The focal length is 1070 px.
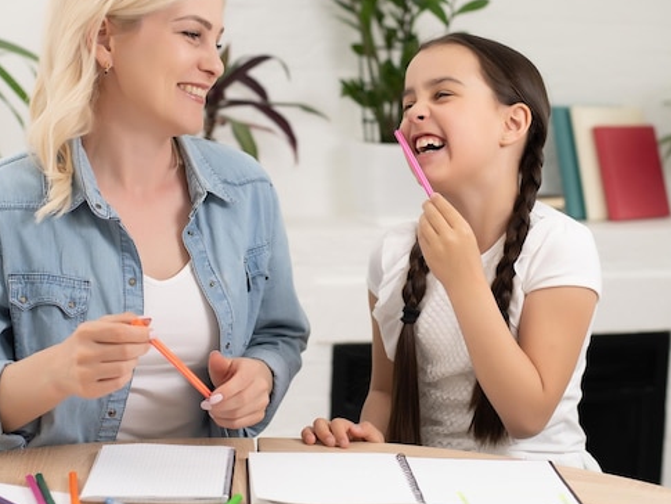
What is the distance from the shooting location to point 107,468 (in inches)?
48.2

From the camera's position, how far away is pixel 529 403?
1.49 m

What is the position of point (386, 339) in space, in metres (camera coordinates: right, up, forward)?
(0.08, -0.14, 1.75)

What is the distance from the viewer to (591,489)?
4.00 feet

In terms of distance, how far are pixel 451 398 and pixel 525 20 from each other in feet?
5.04

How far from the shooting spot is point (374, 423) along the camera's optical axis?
5.66 feet

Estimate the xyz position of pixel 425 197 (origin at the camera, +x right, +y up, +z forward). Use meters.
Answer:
(0.22, 0.13, 2.60)

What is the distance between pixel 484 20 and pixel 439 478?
188 centimetres

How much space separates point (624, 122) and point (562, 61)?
241 millimetres

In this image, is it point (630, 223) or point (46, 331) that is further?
point (630, 223)

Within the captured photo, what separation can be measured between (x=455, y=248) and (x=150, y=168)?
0.46m

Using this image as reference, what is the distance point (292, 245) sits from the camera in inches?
101

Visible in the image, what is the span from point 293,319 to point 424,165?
32 cm

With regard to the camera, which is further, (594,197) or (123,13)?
(594,197)

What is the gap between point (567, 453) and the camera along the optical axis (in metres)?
1.61

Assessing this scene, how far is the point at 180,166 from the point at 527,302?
560 millimetres

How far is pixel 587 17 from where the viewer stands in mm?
2955

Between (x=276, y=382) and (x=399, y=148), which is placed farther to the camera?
(x=399, y=148)

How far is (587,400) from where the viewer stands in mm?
2875

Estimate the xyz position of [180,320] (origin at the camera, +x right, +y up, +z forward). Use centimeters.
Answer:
(-22, -10, 152)

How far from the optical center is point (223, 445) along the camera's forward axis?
1.35 metres
